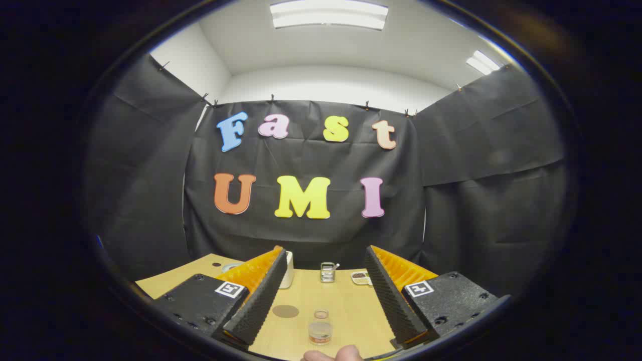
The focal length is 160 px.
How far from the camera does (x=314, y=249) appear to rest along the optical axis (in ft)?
3.045

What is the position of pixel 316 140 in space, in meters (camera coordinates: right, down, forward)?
(-0.065, -0.390, 1.154)

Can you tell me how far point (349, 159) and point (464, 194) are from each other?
815 mm

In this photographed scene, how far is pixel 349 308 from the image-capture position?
44.2 cm

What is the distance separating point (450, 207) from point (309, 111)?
1.326 m

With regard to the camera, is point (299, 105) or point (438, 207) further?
point (299, 105)

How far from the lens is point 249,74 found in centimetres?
149.9

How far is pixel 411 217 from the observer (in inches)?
39.51

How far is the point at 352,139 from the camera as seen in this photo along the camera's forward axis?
1.169m

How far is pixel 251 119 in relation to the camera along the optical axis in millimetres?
1201

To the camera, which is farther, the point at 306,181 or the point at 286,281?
the point at 306,181

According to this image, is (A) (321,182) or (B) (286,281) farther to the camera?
(A) (321,182)

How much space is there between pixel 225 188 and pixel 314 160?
0.680 meters

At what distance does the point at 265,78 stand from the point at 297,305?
7.617ft

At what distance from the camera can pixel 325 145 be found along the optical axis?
1143 millimetres

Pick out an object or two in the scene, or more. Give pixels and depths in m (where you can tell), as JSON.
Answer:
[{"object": "wooden table", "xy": [351, 311]}, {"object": "small metal holder", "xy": [327, 272], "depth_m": 0.697}, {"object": "small clear vessel", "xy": [320, 332]}, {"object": "white cup", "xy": [289, 271]}]

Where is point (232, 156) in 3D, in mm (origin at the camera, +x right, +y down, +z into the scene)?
(-717, -266, 1103)

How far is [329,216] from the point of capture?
0.991 m
